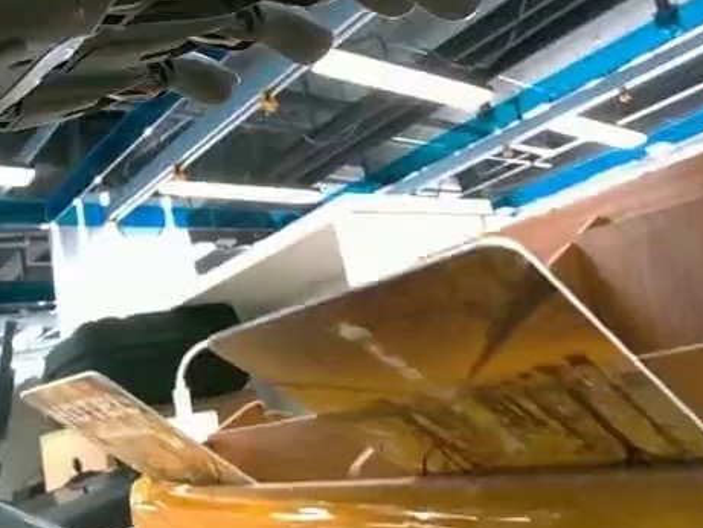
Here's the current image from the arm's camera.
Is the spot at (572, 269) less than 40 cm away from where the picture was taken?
Yes

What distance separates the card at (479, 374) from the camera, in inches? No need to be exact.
3

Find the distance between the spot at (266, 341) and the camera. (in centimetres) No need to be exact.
9

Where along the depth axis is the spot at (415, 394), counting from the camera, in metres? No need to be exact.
0.09

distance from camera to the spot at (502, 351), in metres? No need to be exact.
0.08

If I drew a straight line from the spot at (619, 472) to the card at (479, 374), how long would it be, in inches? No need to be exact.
1

